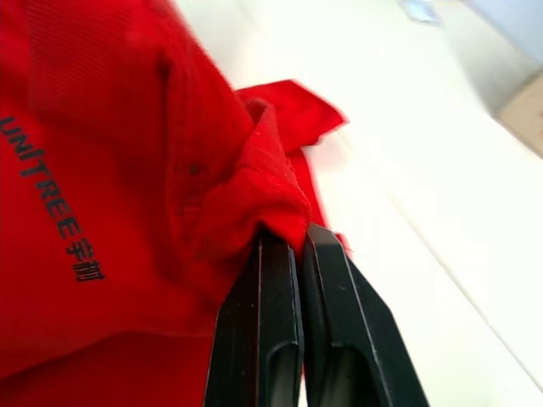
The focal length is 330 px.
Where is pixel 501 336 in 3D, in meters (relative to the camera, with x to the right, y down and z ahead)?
(0.129, 0.076, 0.184)

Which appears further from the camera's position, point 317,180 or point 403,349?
point 317,180

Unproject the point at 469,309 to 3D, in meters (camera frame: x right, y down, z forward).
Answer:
(0.113, 0.062, 0.188)

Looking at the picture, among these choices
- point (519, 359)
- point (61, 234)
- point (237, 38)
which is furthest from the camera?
point (237, 38)

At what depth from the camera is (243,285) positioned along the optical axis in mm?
66

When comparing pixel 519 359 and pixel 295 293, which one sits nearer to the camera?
pixel 295 293

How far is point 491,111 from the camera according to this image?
0.341 meters

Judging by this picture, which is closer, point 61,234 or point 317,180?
point 61,234

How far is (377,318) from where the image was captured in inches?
2.42

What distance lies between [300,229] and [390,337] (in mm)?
29

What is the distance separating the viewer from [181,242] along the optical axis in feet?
0.279

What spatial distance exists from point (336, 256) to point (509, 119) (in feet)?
1.185

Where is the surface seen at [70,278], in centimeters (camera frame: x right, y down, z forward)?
(-7.0, 2.7, 11.5)

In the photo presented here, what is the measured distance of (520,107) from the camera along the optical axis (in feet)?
1.067

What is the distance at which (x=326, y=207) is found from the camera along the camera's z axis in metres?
0.199

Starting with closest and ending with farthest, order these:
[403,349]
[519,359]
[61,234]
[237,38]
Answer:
[403,349] → [61,234] → [519,359] → [237,38]

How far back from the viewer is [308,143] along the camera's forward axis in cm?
22.7

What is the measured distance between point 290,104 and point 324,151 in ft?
0.134

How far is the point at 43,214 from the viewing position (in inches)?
4.68

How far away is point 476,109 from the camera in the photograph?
33.3 cm

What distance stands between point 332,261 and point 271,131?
4.2cm

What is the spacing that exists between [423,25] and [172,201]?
18.18 inches
